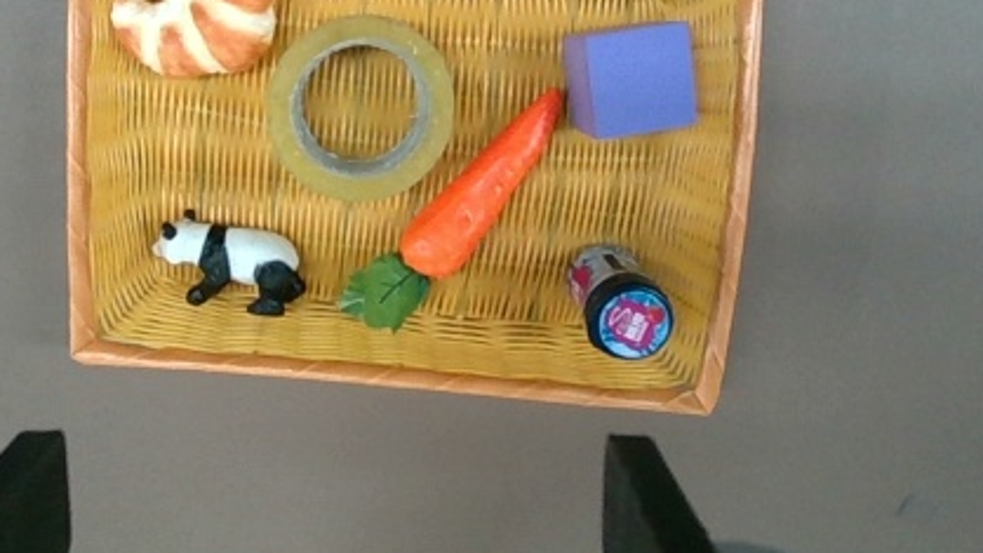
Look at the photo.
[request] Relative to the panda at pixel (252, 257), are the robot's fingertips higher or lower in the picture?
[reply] In the picture, the robot's fingertips appear lower than the panda at pixel (252, 257).
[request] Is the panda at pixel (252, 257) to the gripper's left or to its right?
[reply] left
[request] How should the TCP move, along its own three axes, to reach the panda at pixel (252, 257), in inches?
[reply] In the end effector's frame, the offset from the fingertips to the panda at pixel (252, 257) is 3.1 inches left, 1.7 inches down and 15.7 inches forward.
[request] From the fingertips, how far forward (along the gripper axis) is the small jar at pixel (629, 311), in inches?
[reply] 13.7 inches forward.
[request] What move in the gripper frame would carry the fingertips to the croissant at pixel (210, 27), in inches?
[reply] Move the gripper 3.8 inches left, 3.8 inches up and 14.8 inches forward.
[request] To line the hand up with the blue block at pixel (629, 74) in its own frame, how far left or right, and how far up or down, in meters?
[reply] Move 0.145 meters right and 0.070 meters up.
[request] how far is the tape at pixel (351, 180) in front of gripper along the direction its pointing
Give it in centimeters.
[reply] Around 38.6 centimeters to go.
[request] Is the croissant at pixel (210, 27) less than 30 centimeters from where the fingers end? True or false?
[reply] false
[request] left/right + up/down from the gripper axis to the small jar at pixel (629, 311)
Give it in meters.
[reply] The sideways and vertical offset from the gripper's axis to the small jar at pixel (629, 311) is 0.143 meters right and 0.063 meters down.
